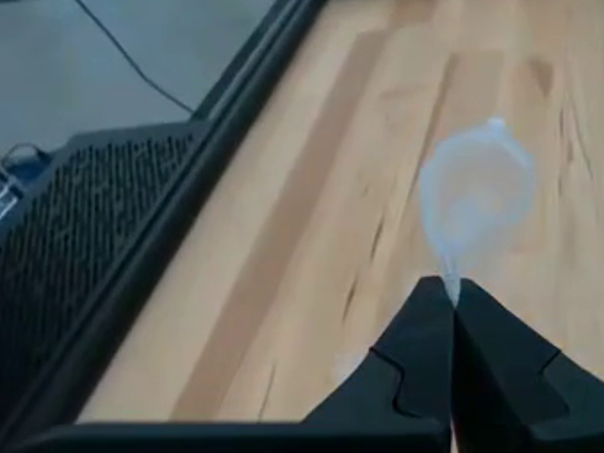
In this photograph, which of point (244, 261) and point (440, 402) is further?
point (244, 261)

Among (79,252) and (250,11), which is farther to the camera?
(250,11)

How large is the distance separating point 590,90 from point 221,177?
25.7cm

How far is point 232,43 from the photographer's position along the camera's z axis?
7.515ft

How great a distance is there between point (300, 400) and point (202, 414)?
0.161 ft

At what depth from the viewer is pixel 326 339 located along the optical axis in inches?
11.42

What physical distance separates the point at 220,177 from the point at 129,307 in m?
0.113

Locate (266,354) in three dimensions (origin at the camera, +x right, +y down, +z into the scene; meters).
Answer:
(-0.016, 0.064, 0.297)

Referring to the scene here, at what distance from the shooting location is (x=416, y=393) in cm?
6.3

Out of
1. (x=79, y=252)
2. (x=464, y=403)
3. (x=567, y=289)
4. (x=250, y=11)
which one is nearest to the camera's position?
(x=464, y=403)

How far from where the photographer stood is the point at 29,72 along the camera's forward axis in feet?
8.908

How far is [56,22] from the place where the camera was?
3.075 metres

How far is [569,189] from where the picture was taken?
11.82 inches

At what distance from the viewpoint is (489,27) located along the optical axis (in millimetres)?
438

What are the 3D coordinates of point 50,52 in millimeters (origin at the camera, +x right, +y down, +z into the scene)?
(-1128, -797, 2819)

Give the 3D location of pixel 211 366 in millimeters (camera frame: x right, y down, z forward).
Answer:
(-44, 70, 305)

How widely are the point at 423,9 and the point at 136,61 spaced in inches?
84.70

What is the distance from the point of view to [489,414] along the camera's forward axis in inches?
2.85

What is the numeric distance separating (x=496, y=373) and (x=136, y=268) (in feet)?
1.013

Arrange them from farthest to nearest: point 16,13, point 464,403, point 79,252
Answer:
point 16,13
point 79,252
point 464,403

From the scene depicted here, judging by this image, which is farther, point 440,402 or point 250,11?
point 250,11

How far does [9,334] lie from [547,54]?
0.553 metres

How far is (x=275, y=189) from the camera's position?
0.387 meters
